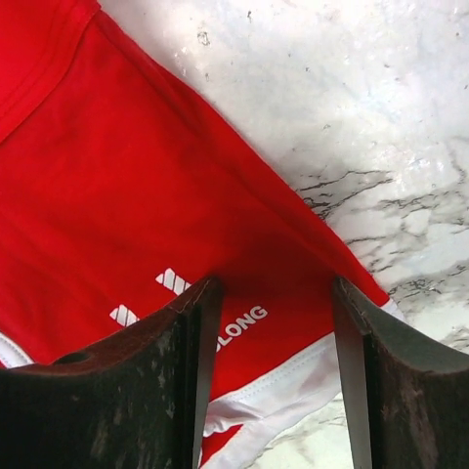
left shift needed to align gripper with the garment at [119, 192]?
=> Yes
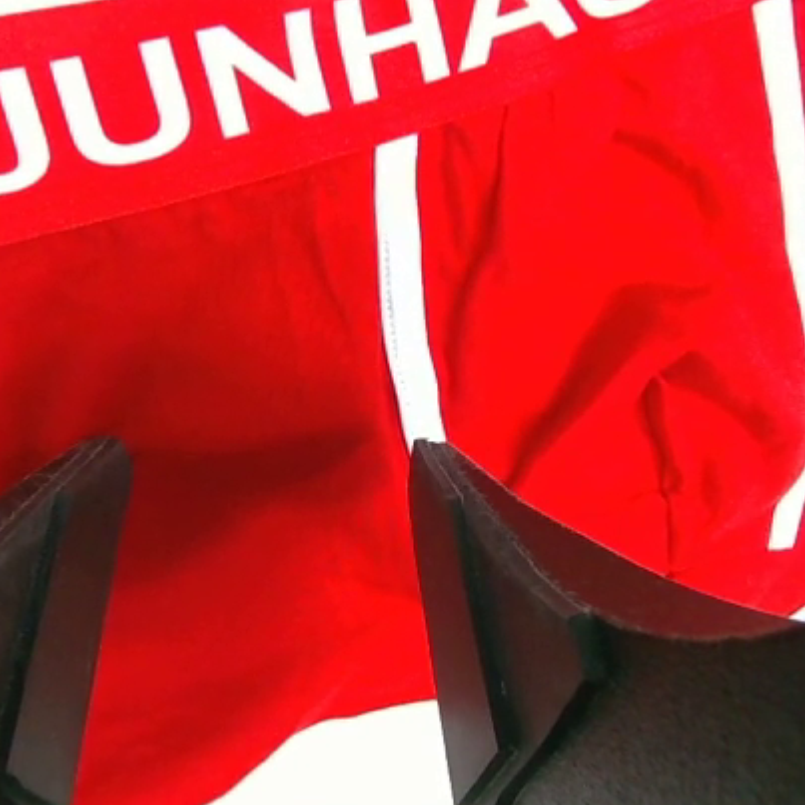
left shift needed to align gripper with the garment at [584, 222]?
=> No
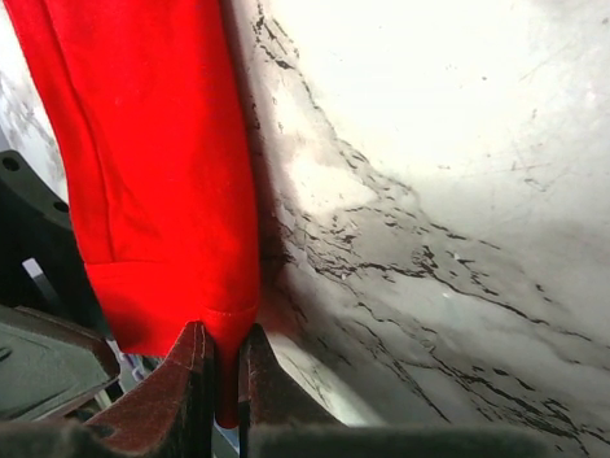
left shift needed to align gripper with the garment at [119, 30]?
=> Yes
